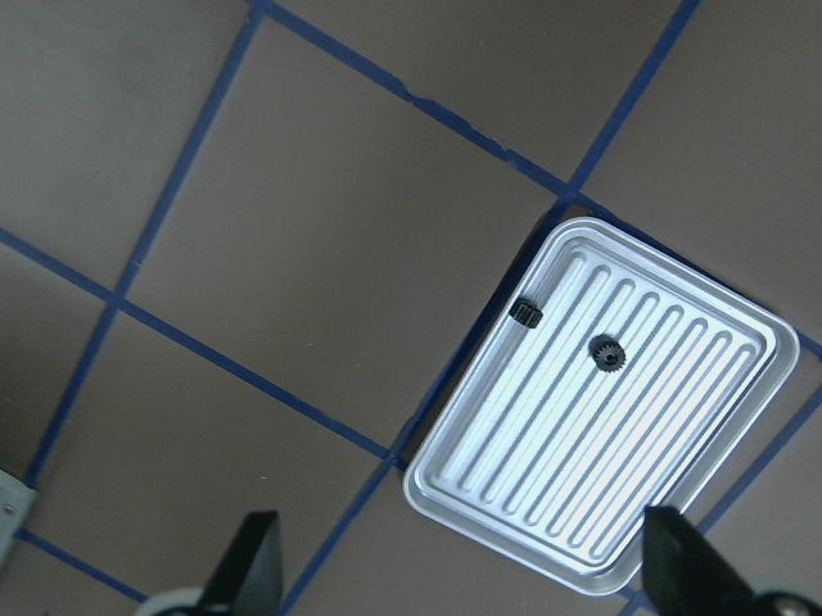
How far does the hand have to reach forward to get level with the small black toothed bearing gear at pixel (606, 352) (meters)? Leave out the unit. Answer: 0.261
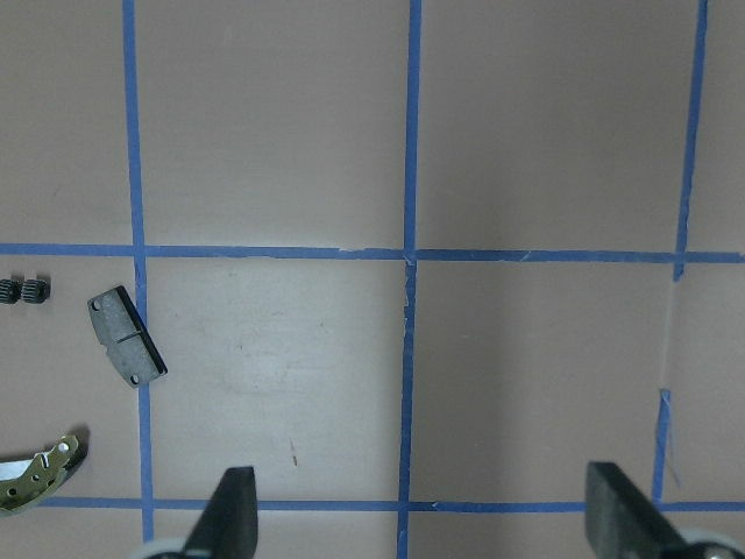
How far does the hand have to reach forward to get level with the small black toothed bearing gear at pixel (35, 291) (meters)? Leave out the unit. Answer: 0.309
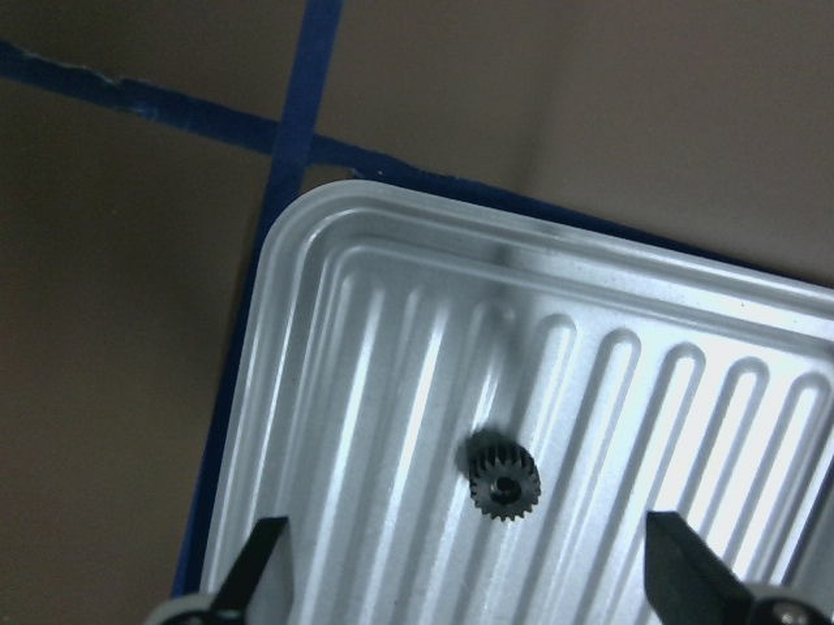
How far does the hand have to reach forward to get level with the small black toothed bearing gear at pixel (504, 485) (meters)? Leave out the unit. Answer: 0.027
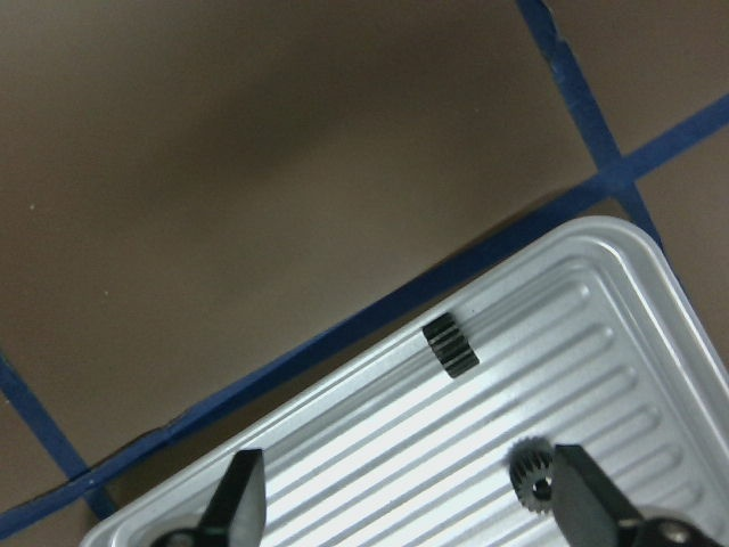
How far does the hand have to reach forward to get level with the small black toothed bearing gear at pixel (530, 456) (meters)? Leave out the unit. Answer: 0.047
